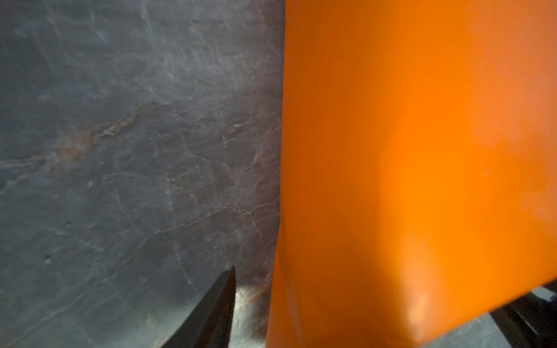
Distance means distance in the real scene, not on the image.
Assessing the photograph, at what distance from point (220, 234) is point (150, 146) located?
0.180 ft

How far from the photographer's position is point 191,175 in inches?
4.02

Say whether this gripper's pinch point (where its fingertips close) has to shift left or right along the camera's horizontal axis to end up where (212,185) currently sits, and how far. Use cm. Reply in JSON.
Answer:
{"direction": "left", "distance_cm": 3.7}

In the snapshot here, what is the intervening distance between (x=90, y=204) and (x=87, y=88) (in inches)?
1.91

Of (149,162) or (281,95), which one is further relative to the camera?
(281,95)

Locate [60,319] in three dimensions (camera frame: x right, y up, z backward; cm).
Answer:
(-9.7, -6.1, -8.6)

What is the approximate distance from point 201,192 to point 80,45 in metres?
0.079

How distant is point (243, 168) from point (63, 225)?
0.268ft

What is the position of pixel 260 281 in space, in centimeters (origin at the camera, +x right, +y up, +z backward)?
(-1.3, -6.1, -11.6)

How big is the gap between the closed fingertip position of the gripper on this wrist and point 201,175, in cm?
6.5

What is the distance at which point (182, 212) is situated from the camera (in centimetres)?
10.1

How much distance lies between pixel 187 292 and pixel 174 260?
1.8 centimetres

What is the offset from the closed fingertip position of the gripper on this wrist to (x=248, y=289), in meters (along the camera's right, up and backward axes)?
(-0.019, -0.013, -0.020)

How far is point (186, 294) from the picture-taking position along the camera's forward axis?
0.103m

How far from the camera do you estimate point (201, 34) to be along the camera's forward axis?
10.2 cm

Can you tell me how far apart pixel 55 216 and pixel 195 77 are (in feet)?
0.277

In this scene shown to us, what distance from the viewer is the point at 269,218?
11.7 centimetres

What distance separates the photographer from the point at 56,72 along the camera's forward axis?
8.4 cm

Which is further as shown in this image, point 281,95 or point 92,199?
point 281,95

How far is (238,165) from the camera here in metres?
0.110

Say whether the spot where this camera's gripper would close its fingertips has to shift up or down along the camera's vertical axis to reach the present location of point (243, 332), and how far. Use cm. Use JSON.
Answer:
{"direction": "down", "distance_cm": 3.6}

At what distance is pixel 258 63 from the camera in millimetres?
112

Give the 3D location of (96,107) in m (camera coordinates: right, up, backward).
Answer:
(-0.084, 0.027, -0.088)

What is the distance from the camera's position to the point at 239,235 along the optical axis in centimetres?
11.1
